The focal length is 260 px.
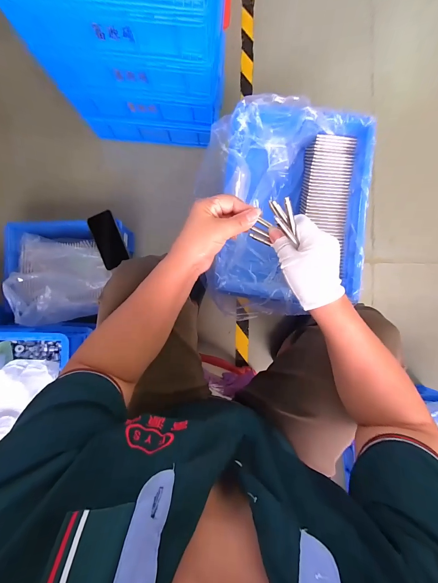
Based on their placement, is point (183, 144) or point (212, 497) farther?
point (183, 144)

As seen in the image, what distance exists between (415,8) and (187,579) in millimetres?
1931

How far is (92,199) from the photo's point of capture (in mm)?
907

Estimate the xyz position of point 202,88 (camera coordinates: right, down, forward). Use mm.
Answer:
(-42, -500, 640)

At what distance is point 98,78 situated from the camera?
0.642 m

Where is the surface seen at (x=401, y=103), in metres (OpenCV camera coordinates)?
(0.877, -0.906, 1.251)

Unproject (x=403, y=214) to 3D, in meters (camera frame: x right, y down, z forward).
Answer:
(0.911, -0.378, 1.284)

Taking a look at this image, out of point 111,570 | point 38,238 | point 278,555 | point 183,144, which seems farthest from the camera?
point 183,144

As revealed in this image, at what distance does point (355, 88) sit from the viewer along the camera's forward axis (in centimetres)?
90.0

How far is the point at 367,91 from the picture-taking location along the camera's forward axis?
87.9 cm

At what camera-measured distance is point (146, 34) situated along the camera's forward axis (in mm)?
521

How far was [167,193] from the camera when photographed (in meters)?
0.907

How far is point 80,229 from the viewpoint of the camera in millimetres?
828

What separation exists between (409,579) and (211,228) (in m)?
0.339

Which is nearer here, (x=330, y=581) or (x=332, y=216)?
(x=330, y=581)

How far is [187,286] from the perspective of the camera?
35.4 centimetres

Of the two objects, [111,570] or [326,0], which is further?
[326,0]

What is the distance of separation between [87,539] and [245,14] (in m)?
1.282

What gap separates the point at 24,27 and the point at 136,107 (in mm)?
259

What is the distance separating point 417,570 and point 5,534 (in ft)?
0.888

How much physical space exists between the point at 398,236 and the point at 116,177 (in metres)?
1.329

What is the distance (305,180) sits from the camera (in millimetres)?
621

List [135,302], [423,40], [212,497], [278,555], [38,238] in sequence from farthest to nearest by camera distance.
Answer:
[423,40] → [38,238] → [135,302] → [212,497] → [278,555]
